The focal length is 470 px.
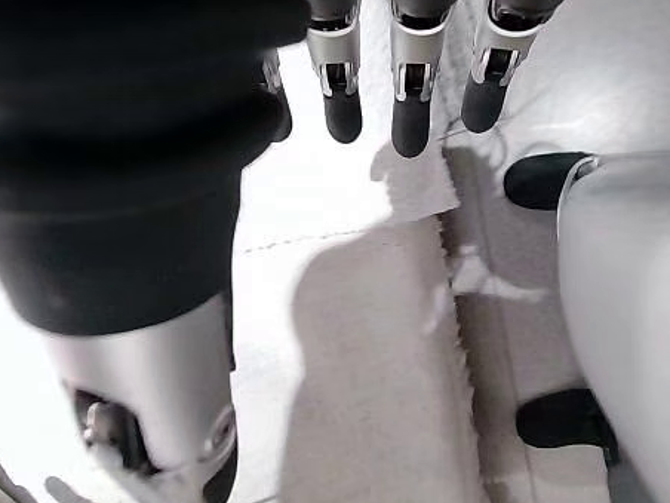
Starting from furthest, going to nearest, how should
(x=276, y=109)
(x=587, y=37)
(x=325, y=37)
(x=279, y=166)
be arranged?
(x=587, y=37) > (x=279, y=166) > (x=325, y=37) > (x=276, y=109)

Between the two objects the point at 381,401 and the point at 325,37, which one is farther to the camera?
the point at 381,401

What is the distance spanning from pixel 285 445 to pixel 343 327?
0.110 metres

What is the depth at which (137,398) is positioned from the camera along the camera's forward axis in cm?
7.1

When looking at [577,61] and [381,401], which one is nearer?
[381,401]

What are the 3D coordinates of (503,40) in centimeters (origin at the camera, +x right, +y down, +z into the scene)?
(4.7, -5.9, 13.0)

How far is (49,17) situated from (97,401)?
0.172ft

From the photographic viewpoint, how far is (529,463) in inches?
25.17

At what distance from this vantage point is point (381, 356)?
16.41 inches

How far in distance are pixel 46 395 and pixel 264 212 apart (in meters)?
0.202

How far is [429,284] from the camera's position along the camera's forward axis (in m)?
0.439

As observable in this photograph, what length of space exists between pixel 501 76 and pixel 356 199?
25.3 centimetres

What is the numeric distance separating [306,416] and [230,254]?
0.354m

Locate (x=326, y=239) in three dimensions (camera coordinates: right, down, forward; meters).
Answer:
(-0.007, -0.010, 0.399)

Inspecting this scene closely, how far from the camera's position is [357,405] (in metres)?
0.411

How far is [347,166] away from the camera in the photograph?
1.290 feet

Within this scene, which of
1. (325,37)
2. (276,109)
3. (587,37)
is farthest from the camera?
(587,37)

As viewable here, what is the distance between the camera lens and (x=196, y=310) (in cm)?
6.9

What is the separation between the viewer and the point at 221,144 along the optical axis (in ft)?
0.192

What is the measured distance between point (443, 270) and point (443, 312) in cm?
4.1

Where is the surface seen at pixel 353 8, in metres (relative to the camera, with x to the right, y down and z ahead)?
(0.005, -0.067, 0.129)

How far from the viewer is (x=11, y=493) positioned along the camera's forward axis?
343 millimetres

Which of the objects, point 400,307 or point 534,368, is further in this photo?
point 534,368
